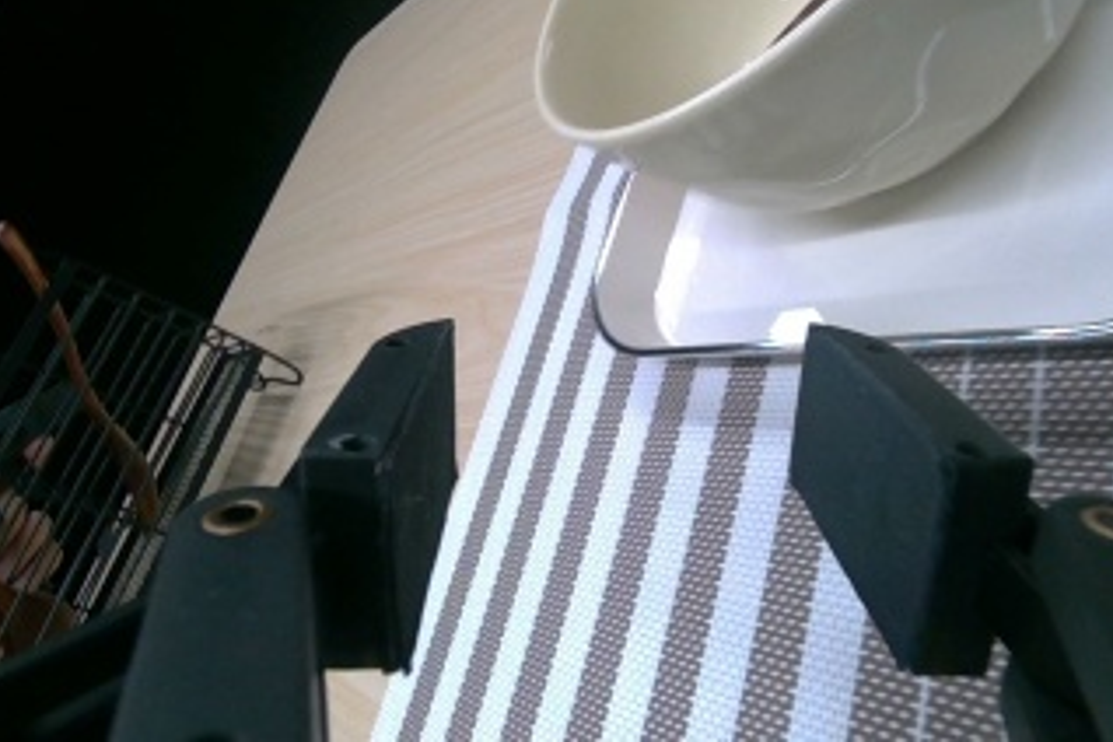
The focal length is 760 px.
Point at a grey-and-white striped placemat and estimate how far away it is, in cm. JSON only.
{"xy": [642, 614], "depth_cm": 17.7}
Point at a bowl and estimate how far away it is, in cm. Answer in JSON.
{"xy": [796, 120], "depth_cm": 13.1}
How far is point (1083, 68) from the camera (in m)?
0.152
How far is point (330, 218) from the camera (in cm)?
54.3
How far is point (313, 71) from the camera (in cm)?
137.1
